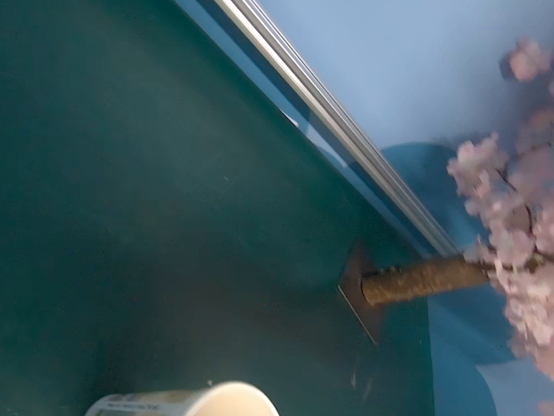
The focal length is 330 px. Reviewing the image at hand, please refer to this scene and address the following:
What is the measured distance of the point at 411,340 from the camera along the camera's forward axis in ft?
2.344

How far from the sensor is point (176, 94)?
0.425 metres

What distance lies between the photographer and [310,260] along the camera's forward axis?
53.6 cm

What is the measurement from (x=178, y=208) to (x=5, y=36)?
22.0 centimetres

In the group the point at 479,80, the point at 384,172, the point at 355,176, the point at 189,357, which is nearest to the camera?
the point at 189,357

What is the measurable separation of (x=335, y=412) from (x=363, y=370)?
0.334 ft

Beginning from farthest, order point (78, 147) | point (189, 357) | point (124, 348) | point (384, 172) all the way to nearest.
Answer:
1. point (384, 172)
2. point (189, 357)
3. point (78, 147)
4. point (124, 348)

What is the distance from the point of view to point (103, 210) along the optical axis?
0.310m

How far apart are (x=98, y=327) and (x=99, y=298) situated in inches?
0.97

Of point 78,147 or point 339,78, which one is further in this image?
point 339,78

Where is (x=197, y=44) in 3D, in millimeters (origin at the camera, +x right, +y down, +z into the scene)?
(-116, -215, 480)

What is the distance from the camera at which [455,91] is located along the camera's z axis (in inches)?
22.29

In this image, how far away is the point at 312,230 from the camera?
561mm

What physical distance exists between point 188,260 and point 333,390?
302mm

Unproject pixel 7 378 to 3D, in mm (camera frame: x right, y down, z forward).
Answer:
(-207, 122, 218)

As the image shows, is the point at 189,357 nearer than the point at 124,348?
No

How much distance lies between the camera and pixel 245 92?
1.740ft

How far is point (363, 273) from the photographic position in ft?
2.098

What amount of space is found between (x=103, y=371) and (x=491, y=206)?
0.539 metres

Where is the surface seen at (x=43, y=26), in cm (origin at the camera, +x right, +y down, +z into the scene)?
(-23.5, -16.9, 31.9)

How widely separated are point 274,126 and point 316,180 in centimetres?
12.0

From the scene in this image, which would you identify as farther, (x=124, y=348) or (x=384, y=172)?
(x=384, y=172)

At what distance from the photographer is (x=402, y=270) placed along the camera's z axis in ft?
1.930
